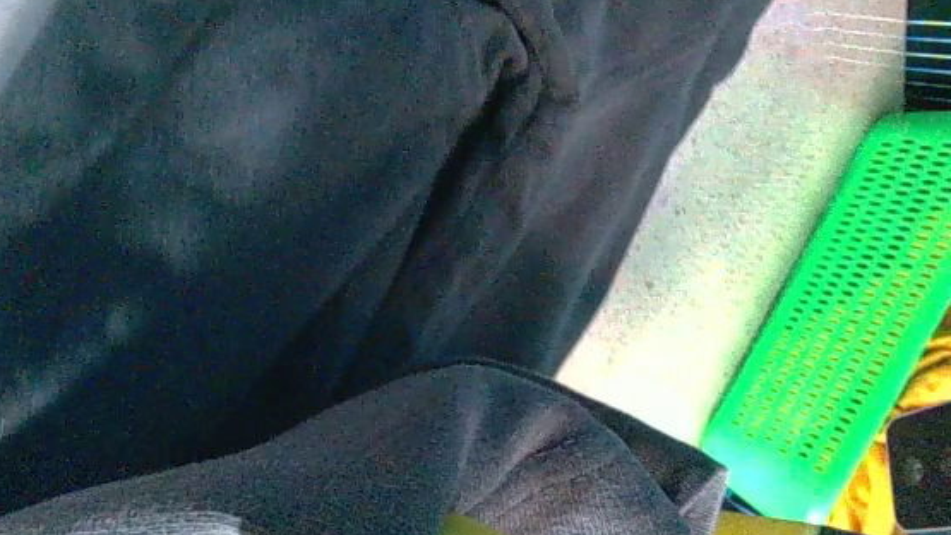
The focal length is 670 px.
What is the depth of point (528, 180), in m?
0.199
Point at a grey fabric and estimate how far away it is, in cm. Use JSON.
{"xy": [340, 503], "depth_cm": 8.0}
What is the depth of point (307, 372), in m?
0.188
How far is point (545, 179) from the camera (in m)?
0.204
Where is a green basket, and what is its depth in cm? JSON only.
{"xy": [861, 306], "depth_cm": 45.6}
